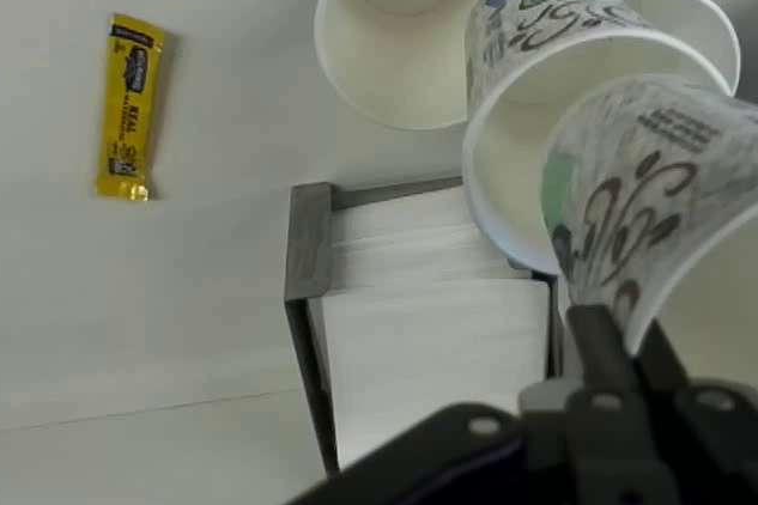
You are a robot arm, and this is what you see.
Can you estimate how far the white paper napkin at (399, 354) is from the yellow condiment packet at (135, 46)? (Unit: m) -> 0.216 m.
